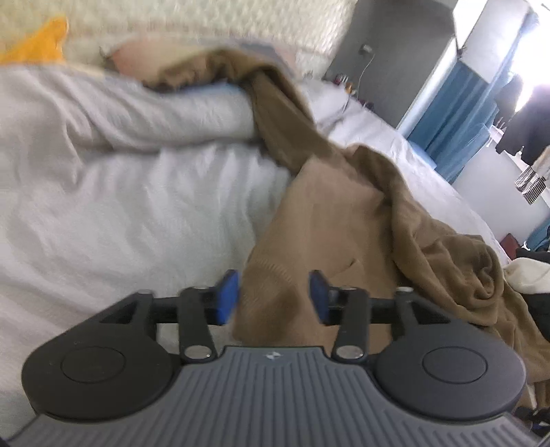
Question: What's the additional depth of the point at (191, 42) compared with the point at (150, 183) (centimetres)?
Answer: about 29.6 centimeters

Question: distance from camera to the point at (431, 173) (centimetres)?
Answer: about 93.9 centimeters

Question: Say which is nearer to the lens: the point at (113, 105) or the point at (476, 217).
Answer: the point at (113, 105)

Question: How far off is the point at (336, 129) from whoever took this picture (centimetres)?
Answer: about 79.3 centimeters

Question: Between the point at (131, 372) and the point at (191, 42), what's the distance (centimetres)?
Answer: about 86.2 centimeters

